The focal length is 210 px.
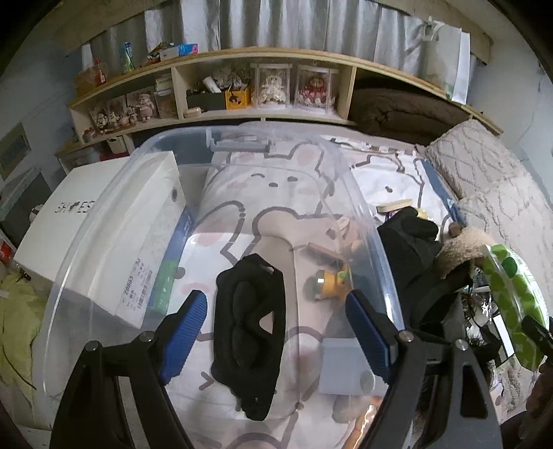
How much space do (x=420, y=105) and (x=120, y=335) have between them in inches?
42.12

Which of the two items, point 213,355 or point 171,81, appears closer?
point 213,355

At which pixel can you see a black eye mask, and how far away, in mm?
(249,332), 287 mm

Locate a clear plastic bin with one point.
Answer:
[104,249]

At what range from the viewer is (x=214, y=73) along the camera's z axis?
68.2 centimetres

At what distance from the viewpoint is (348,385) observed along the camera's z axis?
18.0 centimetres

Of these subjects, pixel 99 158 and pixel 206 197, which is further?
pixel 99 158

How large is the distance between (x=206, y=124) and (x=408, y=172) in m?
0.815

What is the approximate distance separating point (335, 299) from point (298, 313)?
66 millimetres

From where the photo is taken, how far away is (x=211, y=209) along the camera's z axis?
16.52 inches

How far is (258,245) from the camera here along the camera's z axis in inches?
15.62

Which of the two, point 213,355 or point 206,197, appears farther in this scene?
point 206,197

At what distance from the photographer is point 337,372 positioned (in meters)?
0.194

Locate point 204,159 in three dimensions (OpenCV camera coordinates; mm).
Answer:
(-110, -123, 308)

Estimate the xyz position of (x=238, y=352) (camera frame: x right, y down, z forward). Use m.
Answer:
(-0.050, 0.163, 0.267)

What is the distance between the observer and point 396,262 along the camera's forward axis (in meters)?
0.272

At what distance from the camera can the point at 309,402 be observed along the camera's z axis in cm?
23.2

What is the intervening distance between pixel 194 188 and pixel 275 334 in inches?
11.29

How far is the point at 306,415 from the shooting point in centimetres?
21.9
